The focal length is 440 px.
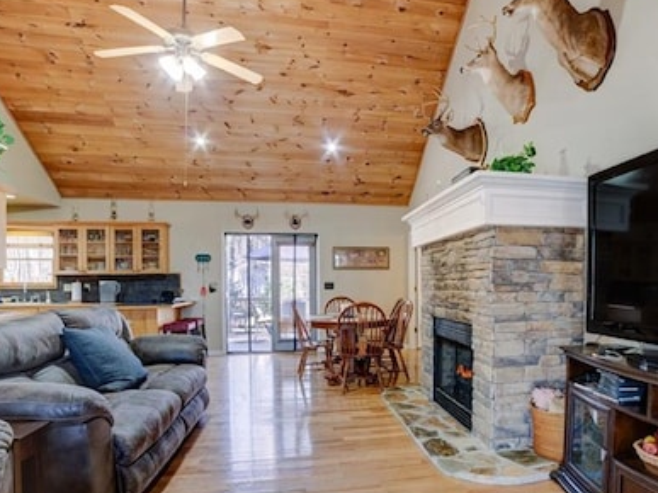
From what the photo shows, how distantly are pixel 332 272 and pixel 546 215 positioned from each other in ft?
17.0

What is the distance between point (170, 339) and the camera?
4.09 meters

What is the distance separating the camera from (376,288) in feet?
25.3

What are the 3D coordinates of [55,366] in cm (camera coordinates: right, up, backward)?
(-170, -79, -307)

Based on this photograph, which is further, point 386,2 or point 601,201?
point 386,2

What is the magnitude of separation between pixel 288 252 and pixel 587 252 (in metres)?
5.76

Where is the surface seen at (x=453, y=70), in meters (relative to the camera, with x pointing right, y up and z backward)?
(1.57, 2.15, -5.41)

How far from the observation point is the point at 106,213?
7.79 meters

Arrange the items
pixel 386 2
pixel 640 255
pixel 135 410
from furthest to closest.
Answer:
pixel 386 2, pixel 135 410, pixel 640 255

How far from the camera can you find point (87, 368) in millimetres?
3117

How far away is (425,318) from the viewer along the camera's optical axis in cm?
430

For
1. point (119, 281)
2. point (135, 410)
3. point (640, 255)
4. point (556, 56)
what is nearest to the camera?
point (640, 255)

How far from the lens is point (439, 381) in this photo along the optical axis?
12.9 ft

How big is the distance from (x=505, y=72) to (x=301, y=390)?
368 centimetres

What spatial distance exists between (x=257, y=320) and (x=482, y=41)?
5353 millimetres

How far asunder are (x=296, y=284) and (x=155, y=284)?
2244 millimetres

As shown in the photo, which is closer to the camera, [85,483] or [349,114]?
[85,483]

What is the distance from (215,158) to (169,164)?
70cm

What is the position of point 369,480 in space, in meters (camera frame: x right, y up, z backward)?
(0.25, -1.40, -2.49)

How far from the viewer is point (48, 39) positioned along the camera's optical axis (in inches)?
215

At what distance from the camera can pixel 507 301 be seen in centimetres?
274

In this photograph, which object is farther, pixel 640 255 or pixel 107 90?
pixel 107 90

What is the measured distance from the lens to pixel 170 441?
9.39 feet
